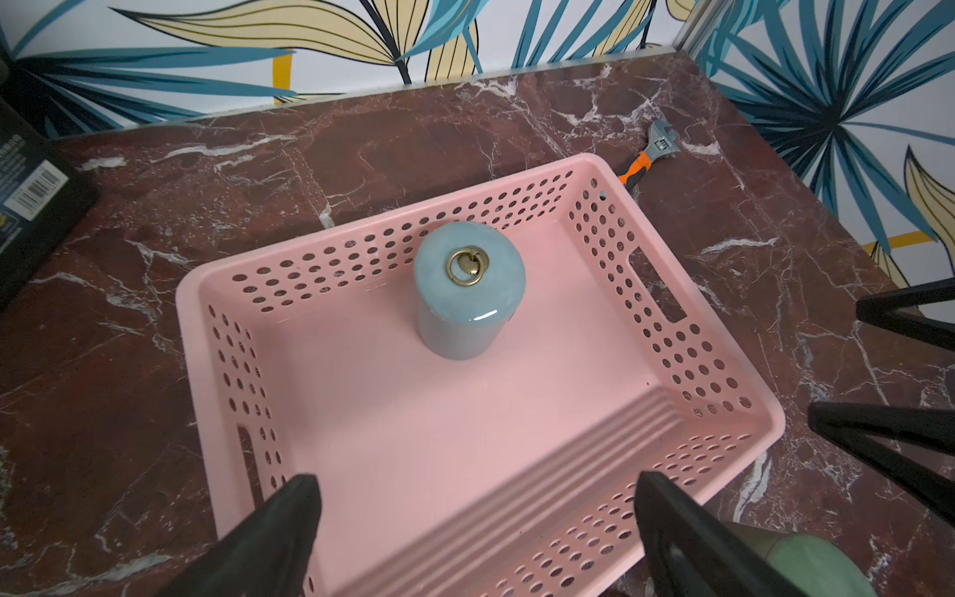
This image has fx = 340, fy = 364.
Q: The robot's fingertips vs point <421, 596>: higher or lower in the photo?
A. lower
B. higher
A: B. higher
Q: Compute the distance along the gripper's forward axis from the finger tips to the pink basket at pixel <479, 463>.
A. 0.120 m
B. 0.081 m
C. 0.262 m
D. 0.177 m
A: A. 0.120 m
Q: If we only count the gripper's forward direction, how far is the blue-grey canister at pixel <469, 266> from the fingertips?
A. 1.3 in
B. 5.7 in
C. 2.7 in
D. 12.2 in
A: B. 5.7 in
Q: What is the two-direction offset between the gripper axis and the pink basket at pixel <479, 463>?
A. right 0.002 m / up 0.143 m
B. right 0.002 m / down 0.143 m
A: B. right 0.002 m / down 0.143 m
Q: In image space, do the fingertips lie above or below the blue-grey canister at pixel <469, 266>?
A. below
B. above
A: A. below
